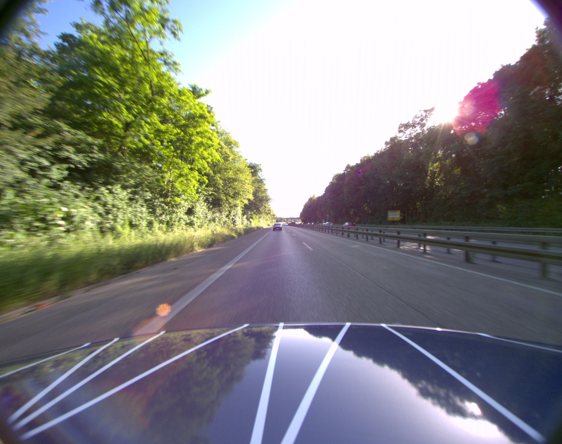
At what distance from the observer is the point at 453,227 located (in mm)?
23868

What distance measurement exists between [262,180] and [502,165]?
132 ft

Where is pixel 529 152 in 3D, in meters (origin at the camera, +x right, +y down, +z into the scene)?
(25.68, -7.44, 20.51)

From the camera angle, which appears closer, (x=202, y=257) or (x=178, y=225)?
(x=202, y=257)

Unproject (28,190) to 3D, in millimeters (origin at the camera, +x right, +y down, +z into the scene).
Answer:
(-8811, -1184, 6855)

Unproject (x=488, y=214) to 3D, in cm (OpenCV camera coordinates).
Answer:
(2398, -107, 2296)

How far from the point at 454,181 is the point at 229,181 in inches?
1200

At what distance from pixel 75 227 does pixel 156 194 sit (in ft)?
23.9

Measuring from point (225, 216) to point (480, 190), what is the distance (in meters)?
32.9

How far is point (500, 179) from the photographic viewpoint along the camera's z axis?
20.1 meters

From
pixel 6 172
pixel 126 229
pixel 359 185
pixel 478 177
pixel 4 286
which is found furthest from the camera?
pixel 359 185

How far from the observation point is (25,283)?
3933 millimetres

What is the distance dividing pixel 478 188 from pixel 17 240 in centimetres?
3557

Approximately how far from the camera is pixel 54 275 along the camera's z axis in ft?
14.4

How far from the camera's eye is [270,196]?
51.1 metres

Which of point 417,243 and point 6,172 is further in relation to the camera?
point 417,243

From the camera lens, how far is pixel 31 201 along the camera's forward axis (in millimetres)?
6864

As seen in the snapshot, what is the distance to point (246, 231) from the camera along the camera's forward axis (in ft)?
92.4

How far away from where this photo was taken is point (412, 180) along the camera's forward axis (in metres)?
38.0

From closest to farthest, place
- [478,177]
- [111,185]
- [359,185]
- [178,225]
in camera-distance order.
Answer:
[111,185]
[178,225]
[478,177]
[359,185]

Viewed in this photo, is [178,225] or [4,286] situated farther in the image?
[178,225]

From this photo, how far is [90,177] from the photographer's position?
29.9 feet

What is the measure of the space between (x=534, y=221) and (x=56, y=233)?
111 feet
